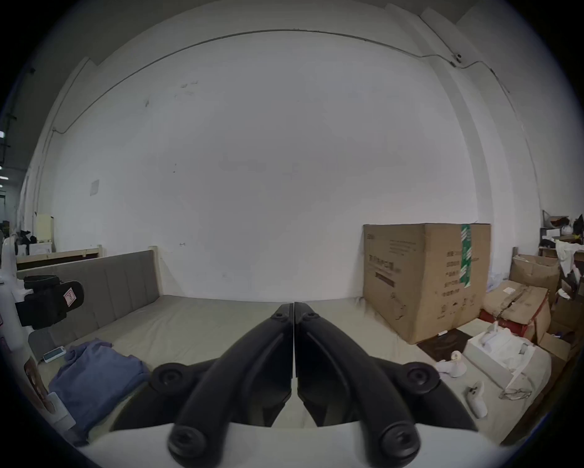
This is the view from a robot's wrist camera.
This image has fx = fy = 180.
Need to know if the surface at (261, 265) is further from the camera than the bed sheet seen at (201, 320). Yes.
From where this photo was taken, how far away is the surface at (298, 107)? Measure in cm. Estimated at 108.8 centimeters.
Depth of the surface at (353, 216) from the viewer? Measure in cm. It's about 111.3 centimeters away.
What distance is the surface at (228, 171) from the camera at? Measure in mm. The surface at (228, 171) sits about 1099 millimeters away.
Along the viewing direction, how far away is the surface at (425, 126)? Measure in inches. Maybe 42.5 inches.
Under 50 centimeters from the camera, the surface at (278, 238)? No.
